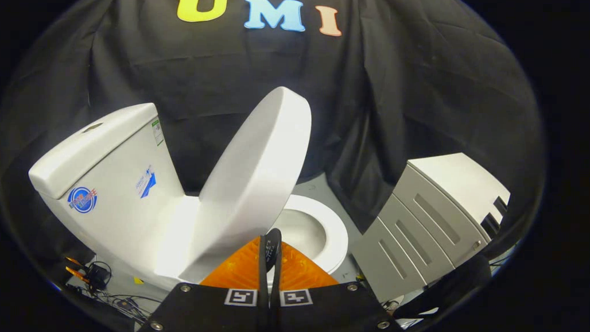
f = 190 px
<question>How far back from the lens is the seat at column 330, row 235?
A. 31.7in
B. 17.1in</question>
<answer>B.</answer>
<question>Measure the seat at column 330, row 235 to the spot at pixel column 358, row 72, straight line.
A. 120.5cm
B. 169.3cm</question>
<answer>A.</answer>
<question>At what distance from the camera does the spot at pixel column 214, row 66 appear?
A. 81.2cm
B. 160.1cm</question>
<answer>A.</answer>
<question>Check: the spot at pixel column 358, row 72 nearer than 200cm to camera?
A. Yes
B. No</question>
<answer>A.</answer>
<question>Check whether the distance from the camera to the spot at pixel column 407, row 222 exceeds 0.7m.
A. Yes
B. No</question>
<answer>B.</answer>
